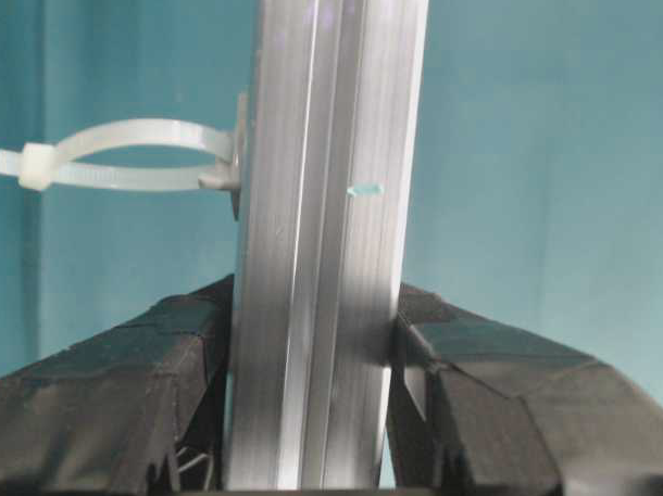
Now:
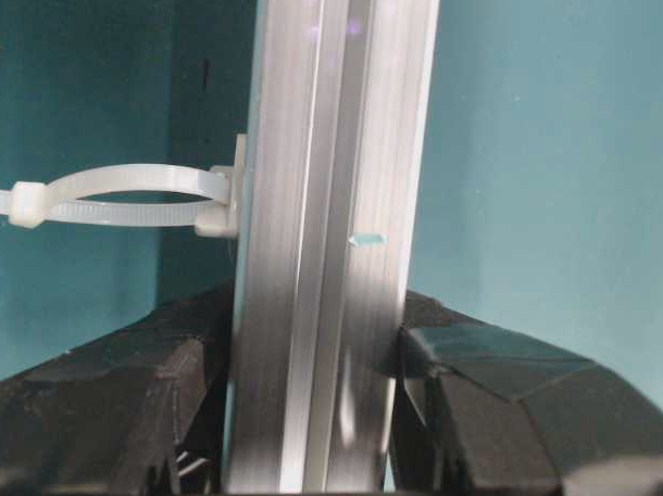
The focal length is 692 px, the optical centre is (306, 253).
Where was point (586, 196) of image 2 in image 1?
[415, 147]
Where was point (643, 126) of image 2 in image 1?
[437, 118]
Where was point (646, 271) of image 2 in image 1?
[441, 177]
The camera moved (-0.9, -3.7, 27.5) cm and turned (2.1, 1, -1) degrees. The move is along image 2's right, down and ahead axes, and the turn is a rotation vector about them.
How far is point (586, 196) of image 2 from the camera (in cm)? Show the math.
Same point in image 1: (415, 147)
Lens distortion: small
With the camera's turn undone = (415, 147) rotated by (-2.1, -1, 1) degrees = (404, 175)
Shift in x = 404 - 586 = -182 px
Pixels from centre = 404 - 306 = 98 px
Depth = (focal length · move right - pixels from centre · move ahead) / shift = (692 · (-0.9) - 98 · 27.5) / (-182) = (-622.8 - 2695) / (-182) = -3317.8 / (-182) = 18.2 cm
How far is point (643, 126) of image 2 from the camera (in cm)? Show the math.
Same point in image 1: (437, 118)
Lens distortion: small
With the camera's turn undone = (437, 118) rotated by (-2.1, -1, 1) degrees = (426, 147)
Shift in x = 426 - 643 = -217 px
Pixels from centre = 426 - 306 = 120 px
Depth = (focal length · move right - pixels from centre · move ahead) / shift = (692 · (-0.9) - 120 · 27.5) / (-217) = (-622.8 - 3300) / (-217) = -3922.8 / (-217) = 18.1 cm
